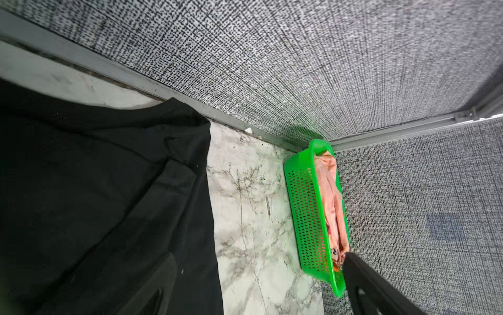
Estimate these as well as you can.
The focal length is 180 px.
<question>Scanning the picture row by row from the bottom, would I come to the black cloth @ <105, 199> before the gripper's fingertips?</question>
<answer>No.</answer>
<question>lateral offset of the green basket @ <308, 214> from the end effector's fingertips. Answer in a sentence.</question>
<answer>Lining my fingers up with the green basket takes a sideways move of 12.7 cm to the right.</answer>
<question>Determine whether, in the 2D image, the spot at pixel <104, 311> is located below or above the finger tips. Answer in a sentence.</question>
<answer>In the 2D image, the spot at pixel <104, 311> is below the finger tips.</answer>
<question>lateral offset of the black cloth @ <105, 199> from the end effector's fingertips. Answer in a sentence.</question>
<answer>Lining my fingers up with the black cloth @ <105, 199> takes a sideways move of 13.4 cm to the left.</answer>
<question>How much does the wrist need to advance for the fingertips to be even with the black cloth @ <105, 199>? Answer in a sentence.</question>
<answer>For the fingertips to be even with the black cloth @ <105, 199>, the arm must advance 6.2 cm.</answer>
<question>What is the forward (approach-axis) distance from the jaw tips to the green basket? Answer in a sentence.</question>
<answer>The along-axis distance from the fingertips to the green basket works out to 27.0 cm.</answer>
